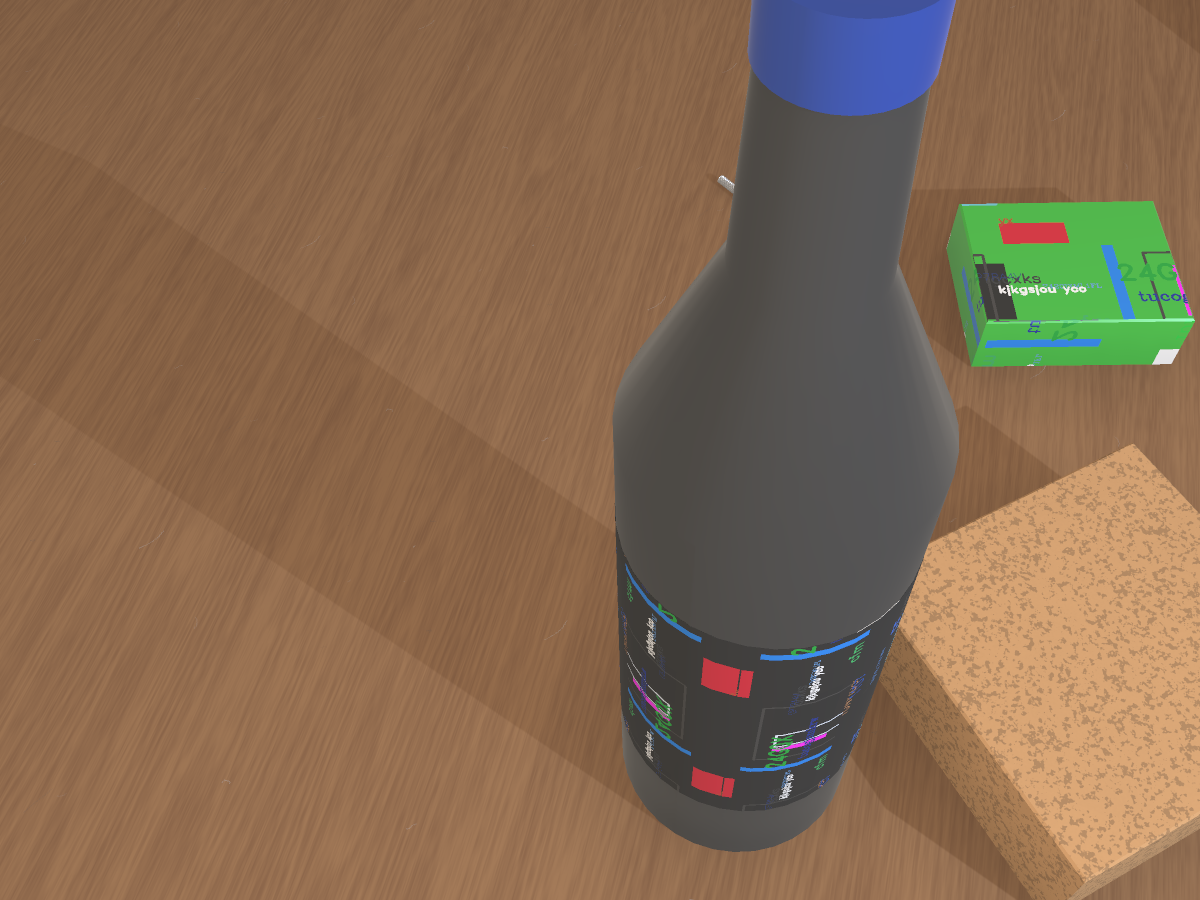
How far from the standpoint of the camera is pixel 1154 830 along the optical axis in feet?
1.20

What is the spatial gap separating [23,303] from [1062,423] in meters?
0.45

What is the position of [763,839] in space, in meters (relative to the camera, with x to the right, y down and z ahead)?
(0.052, 0.124, 0.399)

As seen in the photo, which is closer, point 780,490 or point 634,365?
point 780,490

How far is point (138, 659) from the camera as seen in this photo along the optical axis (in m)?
0.45

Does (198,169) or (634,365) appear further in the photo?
(198,169)

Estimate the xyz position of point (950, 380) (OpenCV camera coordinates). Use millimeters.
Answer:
(144, -29, 515)

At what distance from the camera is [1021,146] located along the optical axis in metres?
0.59

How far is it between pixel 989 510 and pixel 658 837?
7.08 inches

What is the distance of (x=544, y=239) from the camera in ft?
1.86

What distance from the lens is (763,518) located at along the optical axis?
0.25m

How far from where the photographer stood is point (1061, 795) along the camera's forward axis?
1.222 ft

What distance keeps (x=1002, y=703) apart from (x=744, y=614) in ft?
0.51

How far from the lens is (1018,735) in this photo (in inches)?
15.10

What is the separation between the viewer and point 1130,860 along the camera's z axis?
0.37 metres

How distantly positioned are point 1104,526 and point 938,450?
0.20m

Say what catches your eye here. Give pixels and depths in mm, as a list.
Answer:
- box (1067, 284): 505 mm
